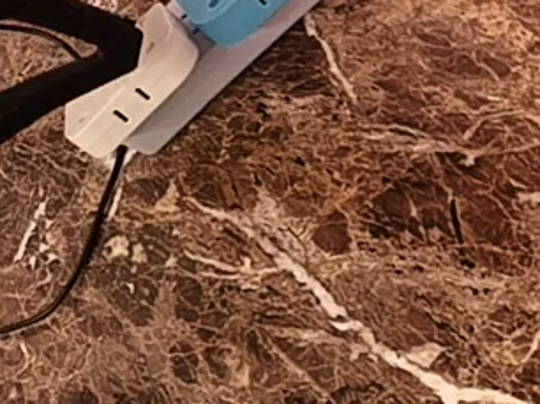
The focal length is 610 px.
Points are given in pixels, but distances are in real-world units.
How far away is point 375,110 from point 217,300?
0.337ft

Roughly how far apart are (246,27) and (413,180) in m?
0.09

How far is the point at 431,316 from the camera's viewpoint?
209mm

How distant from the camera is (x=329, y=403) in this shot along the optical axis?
8.58 inches

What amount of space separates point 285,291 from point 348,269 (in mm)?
28

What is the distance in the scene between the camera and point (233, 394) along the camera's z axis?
23.7 centimetres

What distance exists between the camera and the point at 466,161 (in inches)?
8.60

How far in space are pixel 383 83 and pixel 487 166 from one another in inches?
2.23

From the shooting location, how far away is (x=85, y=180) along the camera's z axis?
0.31m

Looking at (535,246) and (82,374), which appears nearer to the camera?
(535,246)

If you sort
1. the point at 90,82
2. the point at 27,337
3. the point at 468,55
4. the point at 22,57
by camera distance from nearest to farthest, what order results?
the point at 90,82 < the point at 468,55 < the point at 27,337 < the point at 22,57

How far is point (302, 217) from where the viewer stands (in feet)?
0.80

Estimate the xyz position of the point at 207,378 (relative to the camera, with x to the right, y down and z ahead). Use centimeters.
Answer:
(-2.6, 7.4, 24.5)

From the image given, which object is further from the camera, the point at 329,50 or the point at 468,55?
the point at 329,50

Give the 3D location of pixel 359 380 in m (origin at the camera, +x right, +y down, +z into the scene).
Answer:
(0.034, 0.065, 0.215)

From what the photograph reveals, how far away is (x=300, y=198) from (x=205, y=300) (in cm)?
6.0

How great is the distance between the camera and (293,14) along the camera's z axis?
0.853 feet

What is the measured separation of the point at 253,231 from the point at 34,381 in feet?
0.48

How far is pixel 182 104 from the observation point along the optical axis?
26.8cm

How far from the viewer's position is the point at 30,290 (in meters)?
0.31

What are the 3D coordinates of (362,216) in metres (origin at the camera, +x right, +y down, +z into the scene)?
(0.036, 0.005, 0.232)

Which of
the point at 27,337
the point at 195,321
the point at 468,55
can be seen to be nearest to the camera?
the point at 468,55
